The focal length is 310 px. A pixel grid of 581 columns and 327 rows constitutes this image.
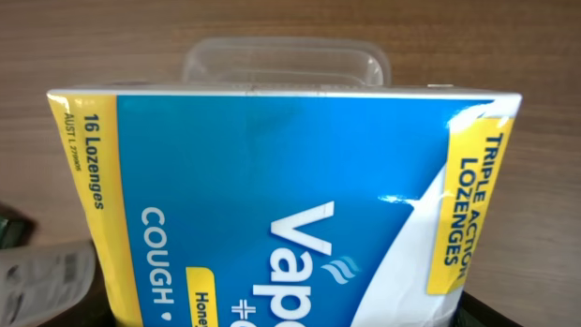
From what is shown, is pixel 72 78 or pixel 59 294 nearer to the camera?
pixel 59 294

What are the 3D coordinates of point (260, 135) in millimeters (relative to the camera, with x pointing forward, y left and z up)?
(54, 5, 5)

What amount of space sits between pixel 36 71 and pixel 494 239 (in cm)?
49.5

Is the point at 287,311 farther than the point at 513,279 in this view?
No

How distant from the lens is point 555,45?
26.5cm

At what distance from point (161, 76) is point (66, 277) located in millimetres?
208

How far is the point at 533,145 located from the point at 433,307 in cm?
26.6

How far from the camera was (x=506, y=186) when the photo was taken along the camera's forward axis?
256 mm

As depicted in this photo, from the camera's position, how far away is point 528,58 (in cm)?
26.7

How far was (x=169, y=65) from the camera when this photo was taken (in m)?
0.315

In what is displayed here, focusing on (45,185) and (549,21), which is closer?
(549,21)

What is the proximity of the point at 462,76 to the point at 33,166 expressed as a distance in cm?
44.3

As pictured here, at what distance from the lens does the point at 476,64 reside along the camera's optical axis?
0.893 ft

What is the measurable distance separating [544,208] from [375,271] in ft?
0.888

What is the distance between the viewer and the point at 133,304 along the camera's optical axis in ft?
0.207

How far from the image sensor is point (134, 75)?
319mm

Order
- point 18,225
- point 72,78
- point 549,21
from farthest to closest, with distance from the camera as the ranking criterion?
point 72,78
point 18,225
point 549,21

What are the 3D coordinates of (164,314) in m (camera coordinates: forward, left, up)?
(0.063, 0.027, -0.032)

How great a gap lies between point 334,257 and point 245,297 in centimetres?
2.0

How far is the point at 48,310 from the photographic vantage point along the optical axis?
0.846 ft

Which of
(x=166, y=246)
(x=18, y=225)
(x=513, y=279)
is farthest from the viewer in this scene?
(x=18, y=225)

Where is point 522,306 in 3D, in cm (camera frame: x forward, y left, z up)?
(24.4, -18.6, -11.5)

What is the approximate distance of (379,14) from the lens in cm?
29.1
